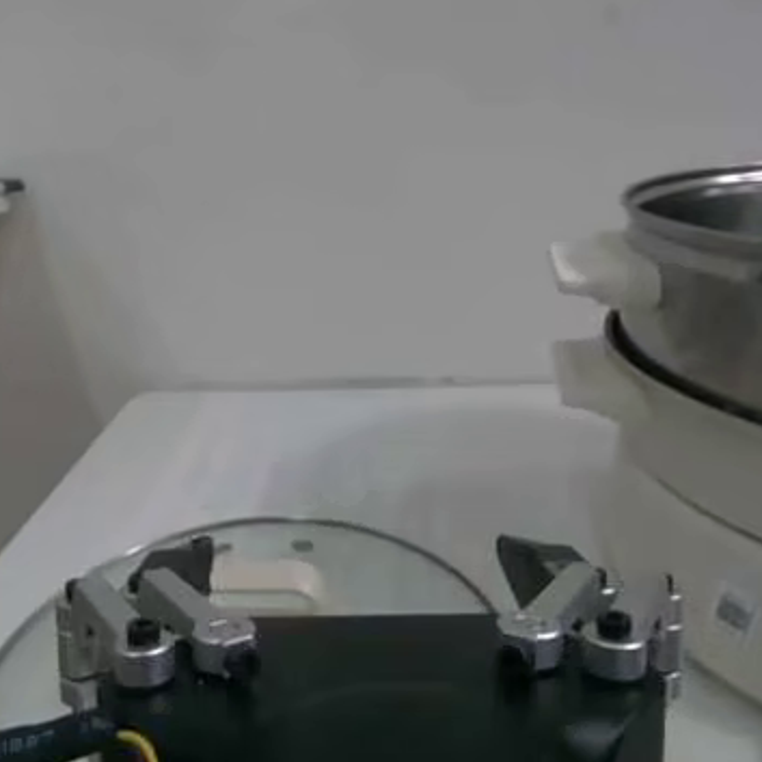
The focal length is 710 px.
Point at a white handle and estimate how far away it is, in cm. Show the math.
Pixel: (603, 273)
Edges: (553, 270), (657, 270)
Span in the image = 657 - 553 = 104 px
Real span ≈ 4.7 cm
Depth = focal length × real span / span in the image = 710 × 4.7 / 104 = 32.1 cm
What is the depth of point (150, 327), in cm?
72.2
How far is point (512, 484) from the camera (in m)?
0.53
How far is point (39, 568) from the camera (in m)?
0.48
